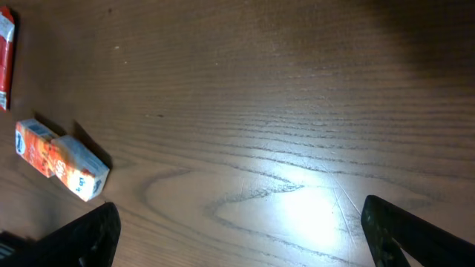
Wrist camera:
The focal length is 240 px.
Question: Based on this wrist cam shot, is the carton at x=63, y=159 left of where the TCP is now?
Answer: Yep.

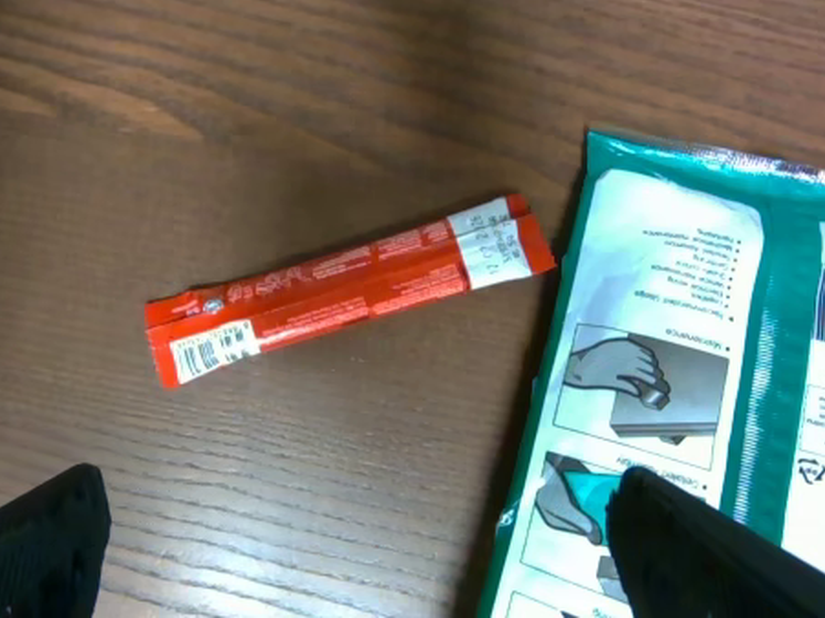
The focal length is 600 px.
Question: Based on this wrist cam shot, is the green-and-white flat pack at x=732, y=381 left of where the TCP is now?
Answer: Nope.

